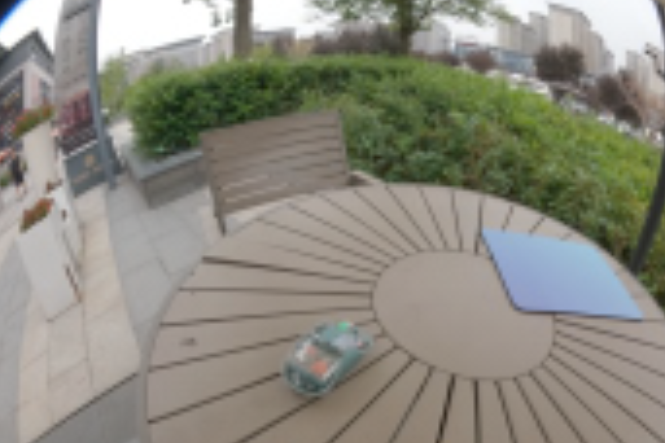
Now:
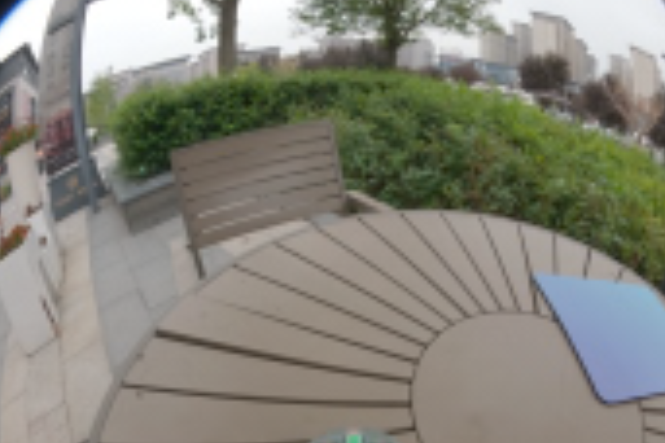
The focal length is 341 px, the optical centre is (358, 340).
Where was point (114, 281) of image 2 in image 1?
[134, 251]
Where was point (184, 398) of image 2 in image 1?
[225, 293]
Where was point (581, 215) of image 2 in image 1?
[571, 199]
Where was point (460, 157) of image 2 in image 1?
[461, 142]
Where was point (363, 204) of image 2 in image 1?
[362, 180]
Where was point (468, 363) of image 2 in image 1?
[415, 277]
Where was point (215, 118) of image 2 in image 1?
[231, 101]
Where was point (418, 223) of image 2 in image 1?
[398, 193]
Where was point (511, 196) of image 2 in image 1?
[507, 180]
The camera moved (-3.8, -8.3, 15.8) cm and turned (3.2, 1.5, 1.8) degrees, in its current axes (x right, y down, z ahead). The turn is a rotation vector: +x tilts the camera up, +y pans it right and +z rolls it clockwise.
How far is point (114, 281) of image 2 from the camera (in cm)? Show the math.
Same point in image 1: (134, 251)
Lens distortion: too large to triangulate
Depth ≈ 182.7 cm
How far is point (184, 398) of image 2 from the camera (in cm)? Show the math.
Same point in image 1: (225, 293)
Lens distortion: too large to triangulate
Depth ≈ 26.7 cm
